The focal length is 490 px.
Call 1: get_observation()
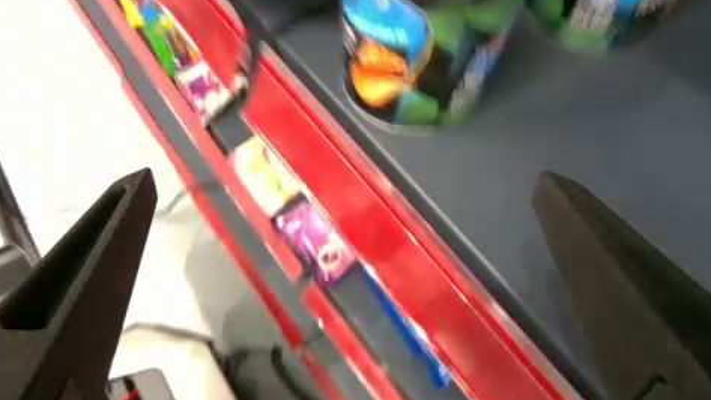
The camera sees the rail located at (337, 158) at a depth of 227mm.
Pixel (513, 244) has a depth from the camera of 203mm.
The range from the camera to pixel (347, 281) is 610mm.
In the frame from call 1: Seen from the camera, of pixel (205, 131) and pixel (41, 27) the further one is pixel (41, 27).
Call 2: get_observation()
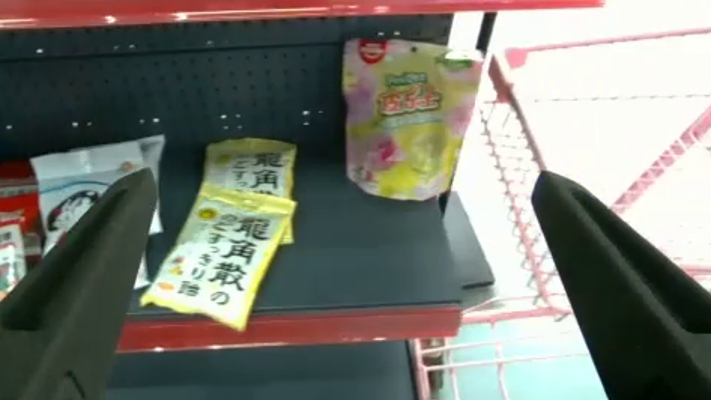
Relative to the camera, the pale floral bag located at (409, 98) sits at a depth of 625mm.
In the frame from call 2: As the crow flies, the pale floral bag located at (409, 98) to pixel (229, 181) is 265mm.
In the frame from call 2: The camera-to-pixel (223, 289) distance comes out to 559mm.
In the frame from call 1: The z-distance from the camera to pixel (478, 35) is 169mm.
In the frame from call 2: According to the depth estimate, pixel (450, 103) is 626mm from the camera.
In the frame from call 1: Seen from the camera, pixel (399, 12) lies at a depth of 156mm.
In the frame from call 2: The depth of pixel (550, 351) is 1068mm.
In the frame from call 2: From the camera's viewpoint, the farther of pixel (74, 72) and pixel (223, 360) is pixel (223, 360).
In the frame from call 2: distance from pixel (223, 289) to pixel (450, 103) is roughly 354mm
